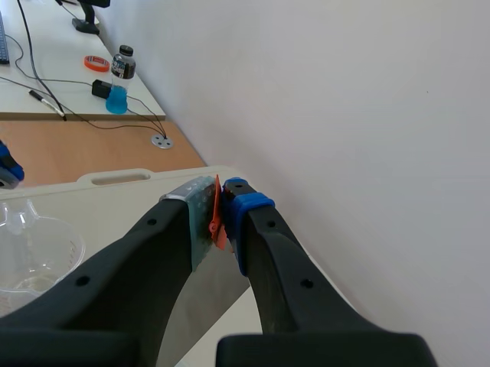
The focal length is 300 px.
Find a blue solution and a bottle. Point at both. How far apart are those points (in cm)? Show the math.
Blue solution: pixel (116, 103), depth ≈ 99.7 cm
Bottle: pixel (123, 66), depth ≈ 90.9 cm
Difference in the image plane ≈ 10.8 cm
Depth difference = 99.7 - 90.9 = 8.8 cm
Straight-line distance = √(difference in the image plane² + depth difference²) = √(10.8² + 8.8²) = 13.9 cm
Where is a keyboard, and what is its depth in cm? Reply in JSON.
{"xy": [2, 61], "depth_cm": 94.3}
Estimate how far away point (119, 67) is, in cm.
91.1
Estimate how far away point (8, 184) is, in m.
0.245
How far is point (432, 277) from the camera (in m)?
0.556
